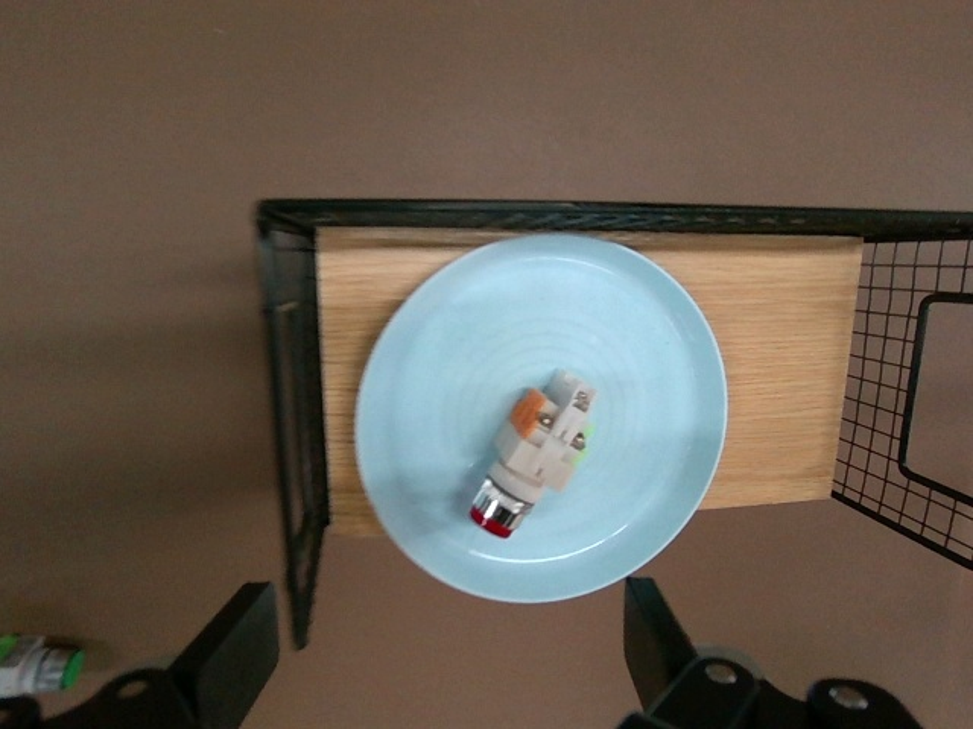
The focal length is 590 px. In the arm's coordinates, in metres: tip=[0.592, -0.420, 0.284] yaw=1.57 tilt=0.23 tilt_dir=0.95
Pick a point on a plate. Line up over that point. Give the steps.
Plate: pixel (528, 307)
Going straight down, the gripper lands at: (422, 445)
Offset right in the image ≈ 0.053 m
Offset up in the image ≈ 0.065 m
Image right, in the arm's axes = (cos(yaw), sin(yaw)) = (cos(1.57), sin(1.57)) = (0.001, 1.000)
Image up, in the arm's axes = (-sin(yaw), cos(yaw)) = (-1.000, 0.001)
Move = offset right · image right + offset up · image up = 0.053 · (0.001, 1.000) + 0.065 · (-1.000, 0.001) = (-0.065, 0.053) m
New position = tip + move = (0.592, -0.420) + (-0.065, 0.053) = (0.527, -0.367) m
Length of the move = √((-0.065)² + 0.053²) = 0.084 m
Lined up before the move (within 0.02 m)? 0.084 ≥ 0.02, so no
